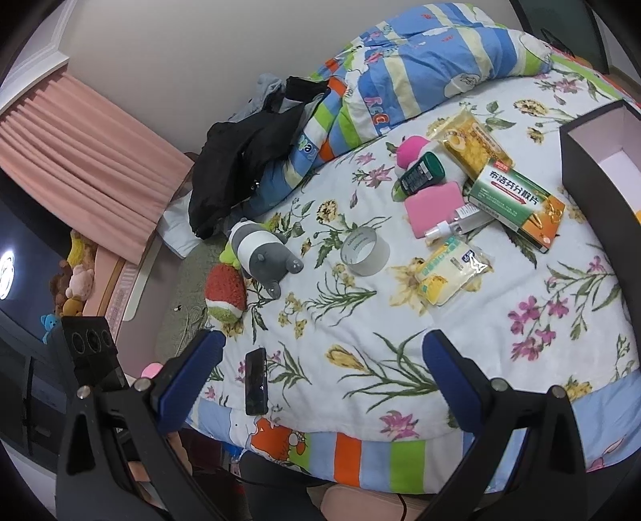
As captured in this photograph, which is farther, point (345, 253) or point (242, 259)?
point (242, 259)

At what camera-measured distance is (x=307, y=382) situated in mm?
411

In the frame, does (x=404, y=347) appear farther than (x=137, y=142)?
No

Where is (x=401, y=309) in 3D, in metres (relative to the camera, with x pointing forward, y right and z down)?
(0.365, 0.125, 0.078)

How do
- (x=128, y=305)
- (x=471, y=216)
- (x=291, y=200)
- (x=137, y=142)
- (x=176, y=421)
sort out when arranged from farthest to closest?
(x=137, y=142) → (x=128, y=305) → (x=291, y=200) → (x=471, y=216) → (x=176, y=421)

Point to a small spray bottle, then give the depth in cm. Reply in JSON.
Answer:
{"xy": [457, 221], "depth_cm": 32.6}

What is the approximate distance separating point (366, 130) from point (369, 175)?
16.7 centimetres

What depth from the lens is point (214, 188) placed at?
0.70 metres

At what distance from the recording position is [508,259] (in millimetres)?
273

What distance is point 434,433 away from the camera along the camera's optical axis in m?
0.23

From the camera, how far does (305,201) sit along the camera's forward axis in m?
0.75

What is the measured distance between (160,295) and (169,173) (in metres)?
0.74

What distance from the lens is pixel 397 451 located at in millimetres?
250

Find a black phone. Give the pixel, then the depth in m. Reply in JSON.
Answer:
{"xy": [256, 380], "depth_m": 0.502}

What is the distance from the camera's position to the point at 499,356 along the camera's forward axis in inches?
9.01

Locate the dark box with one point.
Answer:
(592, 160)

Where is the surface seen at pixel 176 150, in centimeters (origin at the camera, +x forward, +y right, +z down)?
(129.7, -96.2, -72.6)

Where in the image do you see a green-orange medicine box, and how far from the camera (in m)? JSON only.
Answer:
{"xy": [517, 204], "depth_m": 0.255}

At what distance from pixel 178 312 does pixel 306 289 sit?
73.1cm

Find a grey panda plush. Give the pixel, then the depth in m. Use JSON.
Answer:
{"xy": [261, 250], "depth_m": 0.589}

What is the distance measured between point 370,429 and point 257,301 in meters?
0.46

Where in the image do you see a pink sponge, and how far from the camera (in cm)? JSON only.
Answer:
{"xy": [433, 206], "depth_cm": 37.5}

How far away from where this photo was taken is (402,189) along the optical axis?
1.458ft
